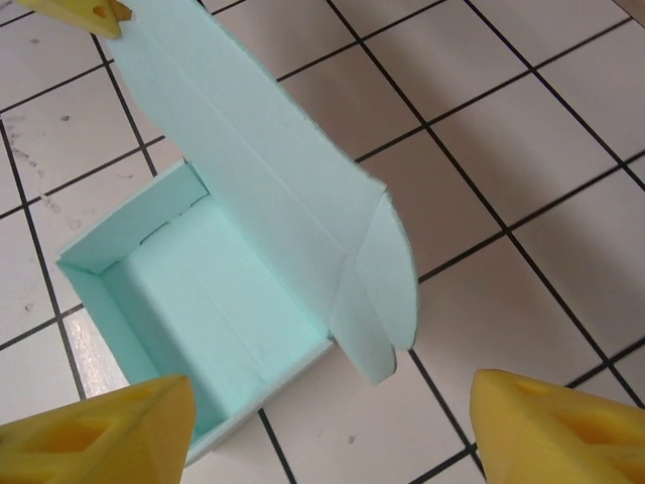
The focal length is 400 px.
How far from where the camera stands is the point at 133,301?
0.275 m

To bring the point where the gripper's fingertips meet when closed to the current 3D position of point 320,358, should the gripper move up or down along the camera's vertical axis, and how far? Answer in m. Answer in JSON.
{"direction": "down", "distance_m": 0.037}

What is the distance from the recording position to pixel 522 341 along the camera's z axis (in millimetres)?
248

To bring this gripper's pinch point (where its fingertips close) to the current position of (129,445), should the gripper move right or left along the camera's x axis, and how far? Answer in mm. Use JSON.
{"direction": "left", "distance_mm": 34}

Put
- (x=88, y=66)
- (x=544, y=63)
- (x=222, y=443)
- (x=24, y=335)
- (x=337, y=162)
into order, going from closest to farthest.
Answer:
(x=337, y=162)
(x=222, y=443)
(x=24, y=335)
(x=544, y=63)
(x=88, y=66)

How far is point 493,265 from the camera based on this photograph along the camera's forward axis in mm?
265

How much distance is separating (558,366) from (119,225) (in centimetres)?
29.4

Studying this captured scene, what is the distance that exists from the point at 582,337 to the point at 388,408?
0.424 ft

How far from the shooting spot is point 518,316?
9.98 inches

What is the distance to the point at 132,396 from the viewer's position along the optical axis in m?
0.078

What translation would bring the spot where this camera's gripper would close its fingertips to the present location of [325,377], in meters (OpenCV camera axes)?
(0.000, 0.048, 0.157)

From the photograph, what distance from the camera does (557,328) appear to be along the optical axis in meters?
0.249

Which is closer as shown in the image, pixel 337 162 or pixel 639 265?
pixel 337 162

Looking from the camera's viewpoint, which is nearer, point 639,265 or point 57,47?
point 639,265

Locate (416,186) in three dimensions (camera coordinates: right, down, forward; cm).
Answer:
(6.8, -4.4, 28.8)

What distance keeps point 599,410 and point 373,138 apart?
259mm

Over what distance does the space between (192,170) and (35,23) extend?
25.9 cm

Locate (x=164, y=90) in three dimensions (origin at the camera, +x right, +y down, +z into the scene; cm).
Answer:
(-7.8, -7.7, 19.6)

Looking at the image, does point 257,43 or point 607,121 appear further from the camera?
point 257,43

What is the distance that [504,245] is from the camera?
10.60 inches

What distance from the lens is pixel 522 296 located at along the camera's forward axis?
257mm

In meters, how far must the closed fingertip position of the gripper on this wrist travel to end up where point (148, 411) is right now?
0.040

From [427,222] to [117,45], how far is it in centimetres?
21.4

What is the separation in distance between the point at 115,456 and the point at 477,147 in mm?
295

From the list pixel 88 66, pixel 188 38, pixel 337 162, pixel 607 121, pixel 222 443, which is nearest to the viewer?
pixel 337 162

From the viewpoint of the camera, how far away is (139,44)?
0.605 feet

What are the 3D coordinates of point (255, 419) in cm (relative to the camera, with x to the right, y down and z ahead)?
(-4.1, 10.7, 24.4)
